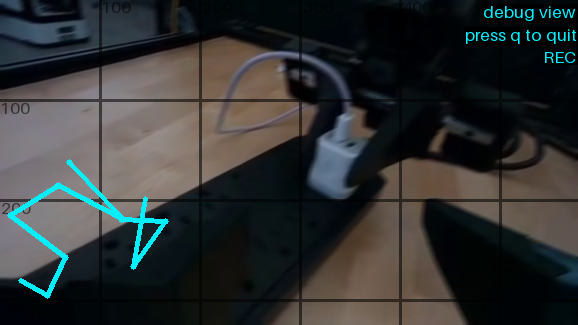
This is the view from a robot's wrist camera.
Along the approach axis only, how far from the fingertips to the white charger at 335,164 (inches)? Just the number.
4.1

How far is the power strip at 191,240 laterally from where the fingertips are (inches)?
left 1.5

